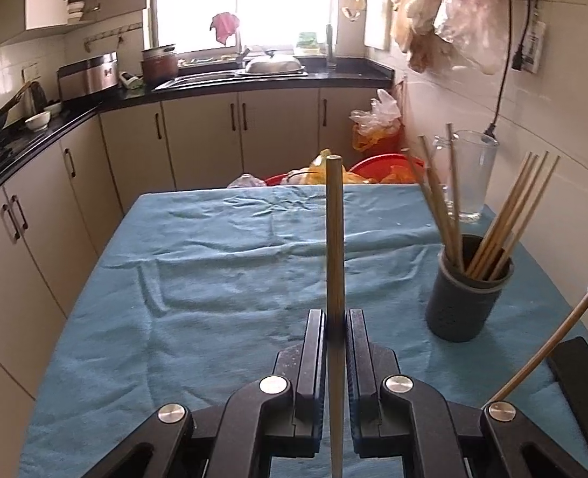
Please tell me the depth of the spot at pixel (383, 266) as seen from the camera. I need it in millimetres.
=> 447 mm
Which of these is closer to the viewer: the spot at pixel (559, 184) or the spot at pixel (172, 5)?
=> the spot at pixel (559, 184)
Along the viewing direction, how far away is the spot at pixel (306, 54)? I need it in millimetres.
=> 1752 mm
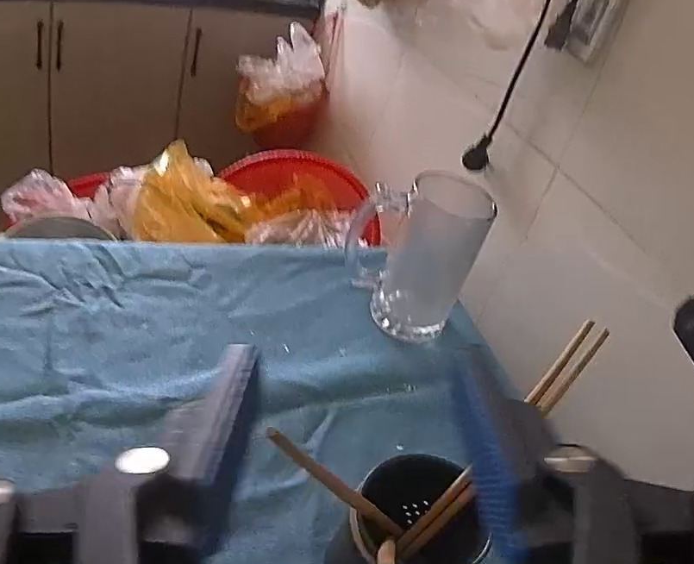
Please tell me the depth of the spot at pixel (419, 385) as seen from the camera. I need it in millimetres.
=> 479 mm
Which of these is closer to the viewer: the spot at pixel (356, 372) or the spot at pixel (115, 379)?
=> the spot at pixel (115, 379)
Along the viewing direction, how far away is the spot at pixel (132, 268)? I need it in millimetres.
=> 491 mm
